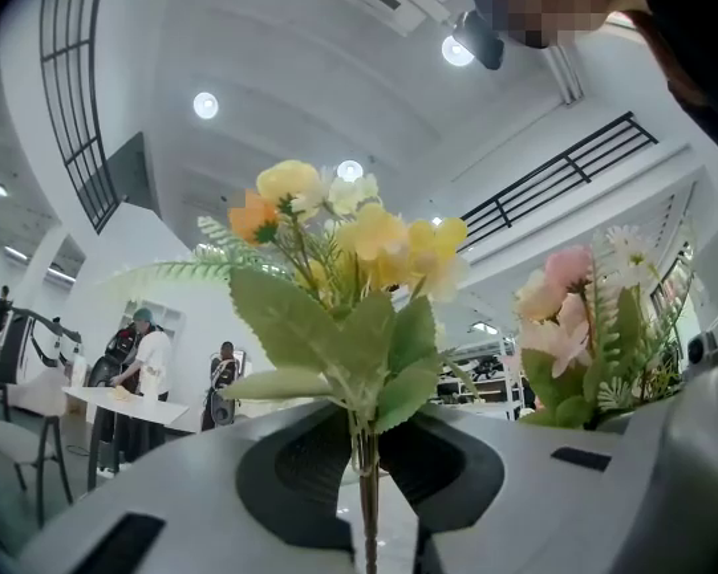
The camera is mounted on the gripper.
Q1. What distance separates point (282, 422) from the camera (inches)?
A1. 2.8 inches

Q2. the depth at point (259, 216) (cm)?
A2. 11.1 centimeters

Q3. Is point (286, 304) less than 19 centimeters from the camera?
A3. yes

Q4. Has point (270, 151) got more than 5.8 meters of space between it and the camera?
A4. no

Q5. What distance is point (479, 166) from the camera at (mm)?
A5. 3628 millimeters

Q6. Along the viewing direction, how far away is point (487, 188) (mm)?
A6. 3660 millimeters

